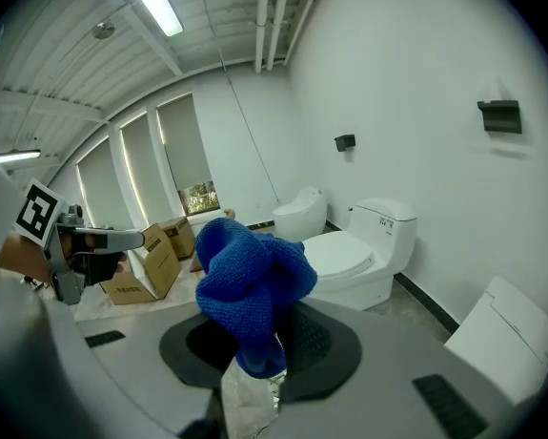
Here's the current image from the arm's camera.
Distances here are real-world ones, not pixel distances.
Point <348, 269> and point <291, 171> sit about 179 cm from each other.
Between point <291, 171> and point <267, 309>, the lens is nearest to point <267, 309>.
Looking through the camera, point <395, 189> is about 80 cm away.
